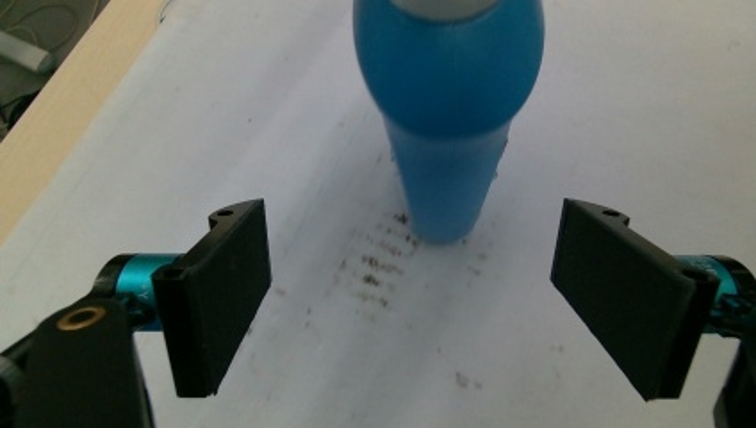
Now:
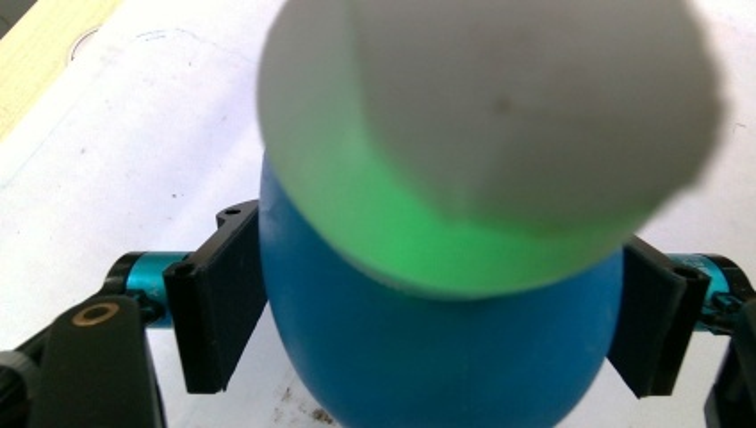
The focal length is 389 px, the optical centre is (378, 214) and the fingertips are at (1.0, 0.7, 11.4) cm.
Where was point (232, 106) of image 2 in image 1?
[293, 48]
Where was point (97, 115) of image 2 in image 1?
[187, 60]
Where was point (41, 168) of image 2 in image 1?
[147, 104]
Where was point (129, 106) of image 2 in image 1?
[211, 52]
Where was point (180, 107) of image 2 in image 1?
[251, 51]
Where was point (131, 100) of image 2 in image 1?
[212, 47]
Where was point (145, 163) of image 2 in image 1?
[227, 97]
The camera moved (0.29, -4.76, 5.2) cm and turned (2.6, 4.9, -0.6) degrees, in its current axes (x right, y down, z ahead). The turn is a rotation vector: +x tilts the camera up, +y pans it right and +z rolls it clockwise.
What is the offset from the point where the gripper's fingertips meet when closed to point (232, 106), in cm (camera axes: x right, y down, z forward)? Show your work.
Same point in image 1: (293, 48)
Lens distortion: small
Corrected for the turn = (293, 48) rotated by (-2.6, -4.9, 0.6) degrees = (261, 64)
Parallax in y = 64 - 106 = -42 px
Pixels from centre = 64 - 214 = -150 px
Depth = (focal length · move down - pixels from centre · move ahead) / parallax = (389 · (-4.76) - (-150) · 5.2) / (-42) = (-1851.64 - (-780)) / (-42) = -1071.64 / (-42) = 25.5 cm
Right of the camera = (x - centre x) · depth / focal length = (232 - 378) · 25.5 / 389 = -9.6 cm
Down from the camera = (y - centre y) · depth / focal length = (106 - 214) · 25.5 / 389 = -7.1 cm
From the fingertips = (right, down, depth) - fingertips = (-9.6, -7.1, 25.5) - (1.0, 0.7, 11.4) = (-10.6, -7.8, 14.1) cm
Between the fingers? no
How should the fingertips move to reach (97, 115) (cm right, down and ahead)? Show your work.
Same point in image 1: (187, 60)
Lens distortion: small
Corrected for the turn = (187, 60) rotated by (-2.6, -4.9, 0.6) degrees = (149, 71)
Parallax in x = 149 - 97 = 52 px
Pixels from centre = 149 - 378 = -229 px
Depth = (focal length · move right - pixels from centre · move ahead) / parallax = (389 · 0.29 - (-229) · 5.2) / 52 = (112.81 - (-1190.8)) / 52 = 1303.61 / 52 = 25.1 cm
Right of the camera ≈ -18.4 cm
Down from the camera ≈ -6.5 cm
From the fingertips = (right, down, depth) - fingertips = (-18.4, -6.5, 25.1) - (1.0, 0.7, 11.4) = (-19.4, -7.2, 13.7) cm
Between the fingers? no
